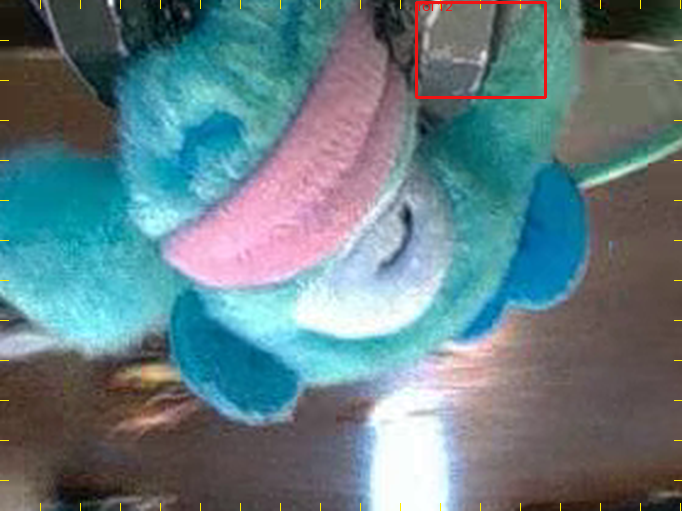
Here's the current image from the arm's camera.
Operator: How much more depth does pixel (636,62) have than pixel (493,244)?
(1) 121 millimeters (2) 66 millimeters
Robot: 1
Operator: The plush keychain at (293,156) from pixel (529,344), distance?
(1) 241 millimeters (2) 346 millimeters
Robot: 2
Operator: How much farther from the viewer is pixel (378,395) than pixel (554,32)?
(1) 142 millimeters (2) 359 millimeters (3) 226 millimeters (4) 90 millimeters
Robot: 2
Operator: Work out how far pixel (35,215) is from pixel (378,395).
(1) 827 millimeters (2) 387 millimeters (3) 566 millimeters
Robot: 2
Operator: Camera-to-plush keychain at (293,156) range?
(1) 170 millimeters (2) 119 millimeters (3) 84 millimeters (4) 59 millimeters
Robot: 3
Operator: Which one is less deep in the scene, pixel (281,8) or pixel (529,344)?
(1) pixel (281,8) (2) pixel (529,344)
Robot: 1
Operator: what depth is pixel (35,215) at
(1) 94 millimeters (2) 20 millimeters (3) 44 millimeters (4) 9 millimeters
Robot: 1
